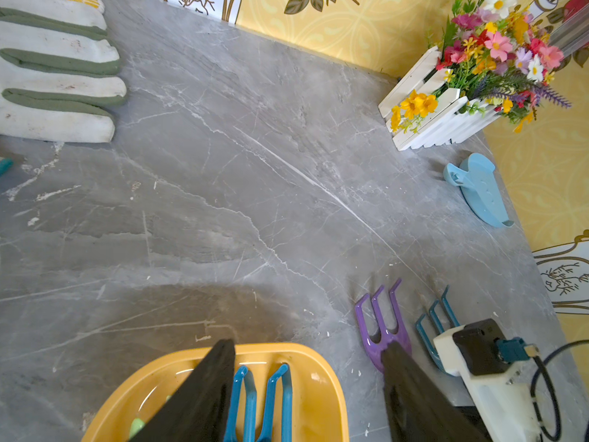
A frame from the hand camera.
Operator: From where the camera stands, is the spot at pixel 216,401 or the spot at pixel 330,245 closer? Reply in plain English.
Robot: The spot at pixel 216,401, I think.
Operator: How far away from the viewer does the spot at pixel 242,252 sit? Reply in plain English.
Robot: The spot at pixel 242,252 sits about 26.4 cm away.
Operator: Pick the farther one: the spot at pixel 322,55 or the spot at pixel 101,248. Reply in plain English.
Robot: Looks like the spot at pixel 322,55.
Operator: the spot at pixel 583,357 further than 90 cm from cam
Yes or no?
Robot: no
